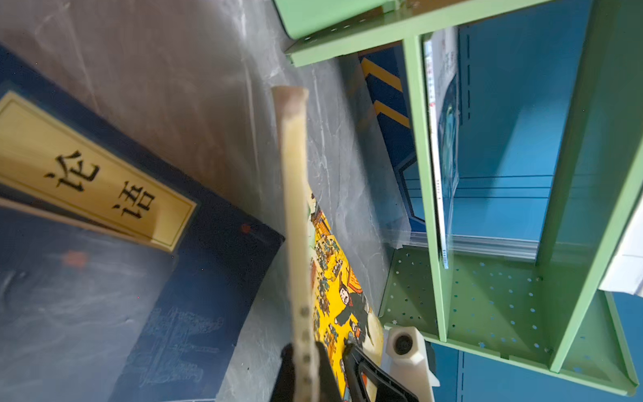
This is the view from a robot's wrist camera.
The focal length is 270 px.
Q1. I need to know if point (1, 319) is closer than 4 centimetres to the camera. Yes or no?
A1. no

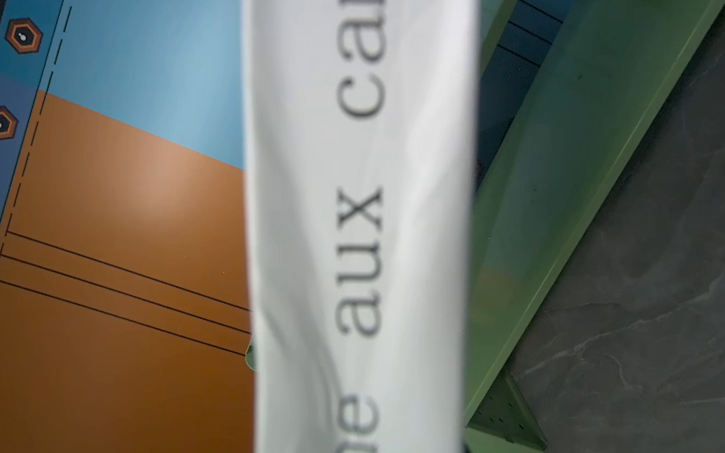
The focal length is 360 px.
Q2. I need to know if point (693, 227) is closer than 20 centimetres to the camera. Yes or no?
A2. no

